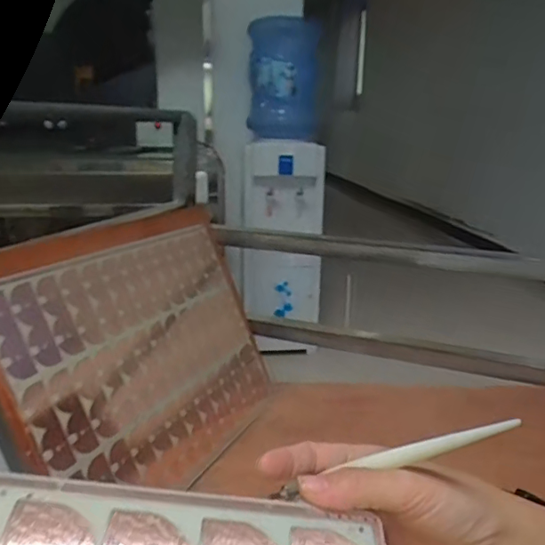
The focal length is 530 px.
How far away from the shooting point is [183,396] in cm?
89.6

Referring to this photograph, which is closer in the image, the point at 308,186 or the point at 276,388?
the point at 276,388

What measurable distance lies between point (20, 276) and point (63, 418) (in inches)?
7.72

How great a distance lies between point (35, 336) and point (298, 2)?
1418 mm

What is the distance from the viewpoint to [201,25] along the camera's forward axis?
180.6 cm

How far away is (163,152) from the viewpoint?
168.2cm

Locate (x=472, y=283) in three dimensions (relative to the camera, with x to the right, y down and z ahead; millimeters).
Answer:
(391, 21, 1033)

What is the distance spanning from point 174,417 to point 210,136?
148.5 cm

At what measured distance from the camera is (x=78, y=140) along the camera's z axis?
1657 mm

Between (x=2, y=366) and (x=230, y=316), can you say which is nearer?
(x=2, y=366)

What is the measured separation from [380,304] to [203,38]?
47.92 inches

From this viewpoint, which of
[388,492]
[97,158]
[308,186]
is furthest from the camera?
[308,186]

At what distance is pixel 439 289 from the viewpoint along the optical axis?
106.7cm

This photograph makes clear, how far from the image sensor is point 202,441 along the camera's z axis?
0.903 metres

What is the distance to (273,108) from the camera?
5.898ft

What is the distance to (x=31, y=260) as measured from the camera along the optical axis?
2.485ft

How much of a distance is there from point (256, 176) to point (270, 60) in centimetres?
37.2

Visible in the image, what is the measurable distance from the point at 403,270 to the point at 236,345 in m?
0.366

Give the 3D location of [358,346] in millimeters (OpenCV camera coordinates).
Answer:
(181, 155, 1110)

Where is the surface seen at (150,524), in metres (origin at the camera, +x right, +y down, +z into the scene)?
(-0.055, 0.115, 0.241)

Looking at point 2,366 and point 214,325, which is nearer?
point 2,366

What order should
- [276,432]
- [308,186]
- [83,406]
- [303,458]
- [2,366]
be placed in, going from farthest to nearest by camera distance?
[308,186] → [276,432] → [83,406] → [2,366] → [303,458]

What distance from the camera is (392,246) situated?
3.347 feet
